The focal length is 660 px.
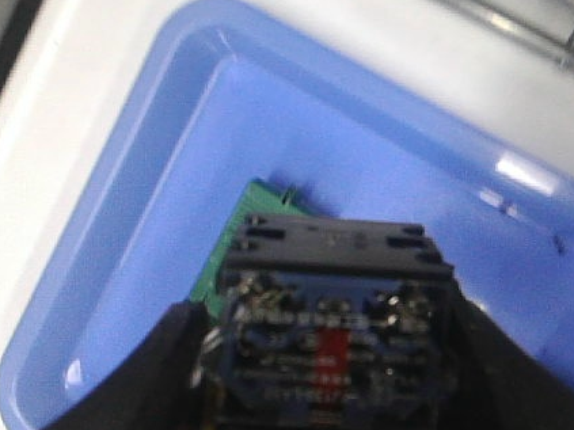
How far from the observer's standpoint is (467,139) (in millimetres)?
294

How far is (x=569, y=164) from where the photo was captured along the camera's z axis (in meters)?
0.308

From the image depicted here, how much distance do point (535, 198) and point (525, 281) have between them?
4.8cm

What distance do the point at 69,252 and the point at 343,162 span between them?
0.503ft

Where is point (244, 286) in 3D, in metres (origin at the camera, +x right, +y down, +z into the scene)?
(-0.006, 0.011, 0.103)

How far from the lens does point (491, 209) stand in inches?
12.47

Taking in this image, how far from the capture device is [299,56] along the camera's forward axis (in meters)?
0.322

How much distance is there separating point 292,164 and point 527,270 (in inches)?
5.08

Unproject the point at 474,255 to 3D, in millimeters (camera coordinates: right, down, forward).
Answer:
(91, 20, 319)

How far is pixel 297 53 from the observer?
32.2 cm

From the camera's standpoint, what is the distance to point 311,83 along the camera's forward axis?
330 millimetres

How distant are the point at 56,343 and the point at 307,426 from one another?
310 millimetres

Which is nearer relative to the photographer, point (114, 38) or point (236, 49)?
point (236, 49)

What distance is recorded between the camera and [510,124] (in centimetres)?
31.7

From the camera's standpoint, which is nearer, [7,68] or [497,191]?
[497,191]

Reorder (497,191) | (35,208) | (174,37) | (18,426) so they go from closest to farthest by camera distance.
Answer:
(497,191), (174,37), (18,426), (35,208)

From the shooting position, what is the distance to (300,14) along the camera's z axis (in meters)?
0.354

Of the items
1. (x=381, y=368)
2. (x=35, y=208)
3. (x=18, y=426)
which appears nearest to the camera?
(x=381, y=368)

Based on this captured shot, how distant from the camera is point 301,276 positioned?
0.103 m

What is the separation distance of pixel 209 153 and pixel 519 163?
16.5cm

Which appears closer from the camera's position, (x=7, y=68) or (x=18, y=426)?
(x=18, y=426)

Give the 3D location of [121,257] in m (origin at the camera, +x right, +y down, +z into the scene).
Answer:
(-0.093, 0.023, 0.381)

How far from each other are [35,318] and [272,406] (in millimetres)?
299
